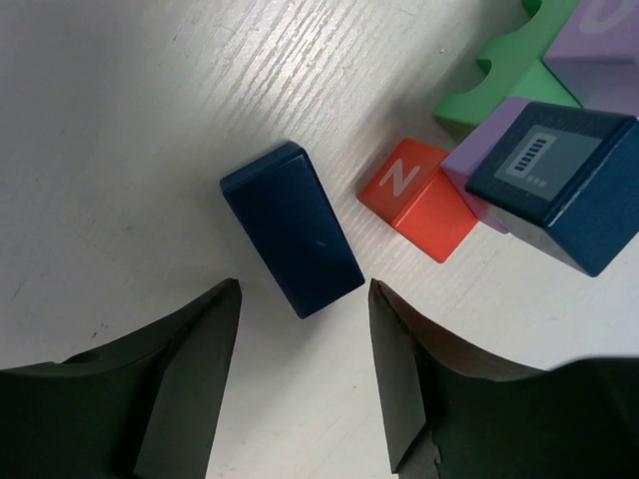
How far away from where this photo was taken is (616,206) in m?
0.09

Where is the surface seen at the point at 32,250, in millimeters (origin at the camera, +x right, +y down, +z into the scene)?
(-91, 2, 123)

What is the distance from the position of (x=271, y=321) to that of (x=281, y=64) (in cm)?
9.8

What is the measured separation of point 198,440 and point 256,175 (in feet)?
0.25

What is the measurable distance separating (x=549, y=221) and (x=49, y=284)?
0.15m

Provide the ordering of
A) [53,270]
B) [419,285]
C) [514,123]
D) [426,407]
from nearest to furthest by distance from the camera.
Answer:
[426,407] → [514,123] → [53,270] → [419,285]

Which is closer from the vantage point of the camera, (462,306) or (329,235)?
(329,235)

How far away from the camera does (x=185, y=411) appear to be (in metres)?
0.09

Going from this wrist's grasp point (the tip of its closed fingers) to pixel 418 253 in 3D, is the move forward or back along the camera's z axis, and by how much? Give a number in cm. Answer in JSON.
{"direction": "forward", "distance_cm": 2.3}

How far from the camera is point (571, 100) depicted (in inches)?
4.99

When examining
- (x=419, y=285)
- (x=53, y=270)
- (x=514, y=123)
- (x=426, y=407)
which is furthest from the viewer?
(x=419, y=285)

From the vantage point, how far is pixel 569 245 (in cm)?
9.0

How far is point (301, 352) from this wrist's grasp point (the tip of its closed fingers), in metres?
0.04

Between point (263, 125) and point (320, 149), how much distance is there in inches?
0.87

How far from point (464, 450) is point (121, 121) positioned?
0.395 feet

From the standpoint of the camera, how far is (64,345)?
13.9cm

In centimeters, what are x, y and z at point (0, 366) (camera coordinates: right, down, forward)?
(-11.2, 4.2, 13.5)

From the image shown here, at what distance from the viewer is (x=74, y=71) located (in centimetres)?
10.7

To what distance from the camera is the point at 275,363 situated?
0.17 m

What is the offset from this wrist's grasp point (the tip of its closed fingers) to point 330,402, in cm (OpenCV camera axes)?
(1.2, 6.2, 4.6)

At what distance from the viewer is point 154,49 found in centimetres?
11.1

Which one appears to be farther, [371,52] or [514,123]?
[371,52]

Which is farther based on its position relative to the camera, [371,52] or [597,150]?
[371,52]

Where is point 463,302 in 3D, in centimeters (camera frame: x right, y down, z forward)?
(7.2, 2.9, 19.5)

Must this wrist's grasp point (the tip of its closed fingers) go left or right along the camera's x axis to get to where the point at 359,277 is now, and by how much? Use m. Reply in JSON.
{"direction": "right", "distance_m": 0.022}

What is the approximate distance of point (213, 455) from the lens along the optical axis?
0.608 feet

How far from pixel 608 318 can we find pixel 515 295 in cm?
8.9
